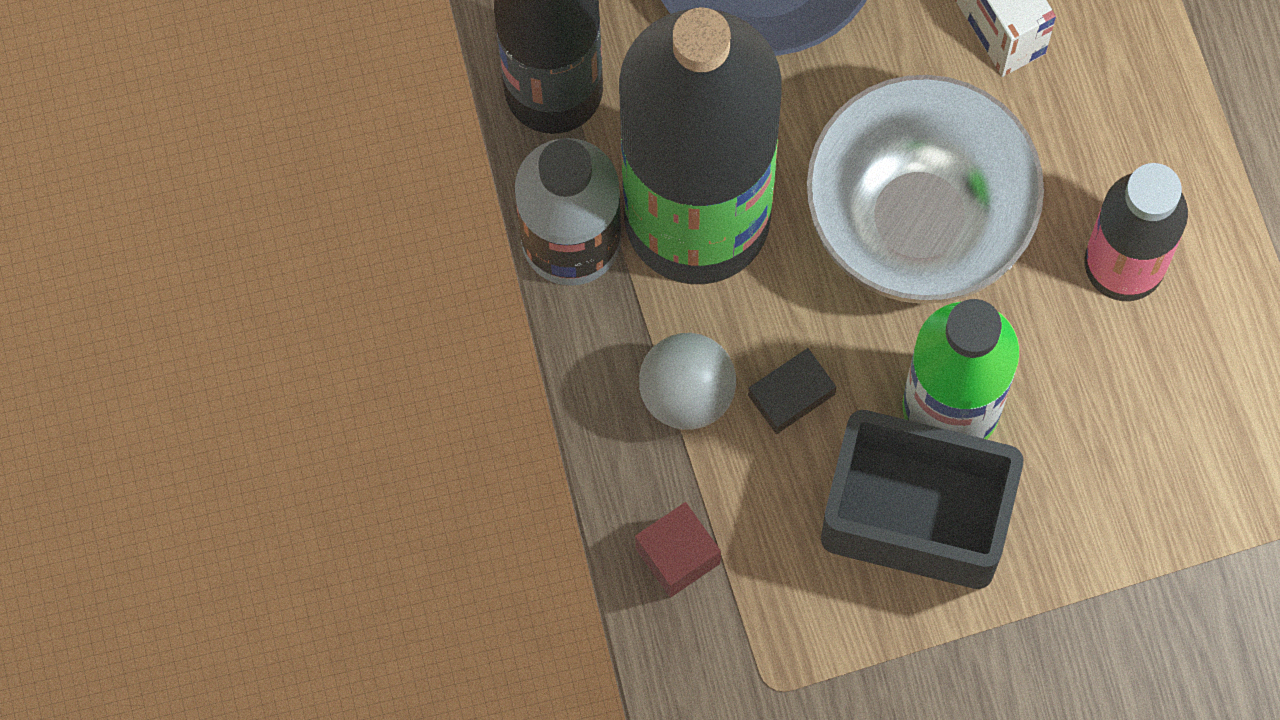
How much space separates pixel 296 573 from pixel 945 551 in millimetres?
1056

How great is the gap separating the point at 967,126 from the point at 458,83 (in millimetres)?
1022

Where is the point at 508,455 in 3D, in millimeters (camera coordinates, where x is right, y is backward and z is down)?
(-108, -3139, 79)

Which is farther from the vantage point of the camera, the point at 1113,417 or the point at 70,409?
the point at 70,409

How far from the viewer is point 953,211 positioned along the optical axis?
2277 millimetres

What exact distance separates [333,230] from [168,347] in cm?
16.9

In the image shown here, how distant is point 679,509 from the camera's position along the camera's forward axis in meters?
2.199

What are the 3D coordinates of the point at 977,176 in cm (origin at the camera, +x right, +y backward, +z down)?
(20.2, -227.7, -11.0)

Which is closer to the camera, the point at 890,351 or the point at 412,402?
the point at 890,351

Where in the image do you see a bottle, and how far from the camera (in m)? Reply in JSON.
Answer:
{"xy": [962, 369], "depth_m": 2.104}

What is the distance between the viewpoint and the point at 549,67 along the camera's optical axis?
7.158ft

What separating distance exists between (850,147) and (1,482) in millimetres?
1109

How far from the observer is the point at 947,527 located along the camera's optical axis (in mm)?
2227

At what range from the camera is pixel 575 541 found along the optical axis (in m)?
3.119

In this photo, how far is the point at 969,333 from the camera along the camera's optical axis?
2.080 meters

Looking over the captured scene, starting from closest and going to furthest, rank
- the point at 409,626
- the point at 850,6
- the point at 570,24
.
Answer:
1. the point at 570,24
2. the point at 850,6
3. the point at 409,626

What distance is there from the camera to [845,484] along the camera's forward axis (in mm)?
2201

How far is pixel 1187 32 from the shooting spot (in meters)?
2.310
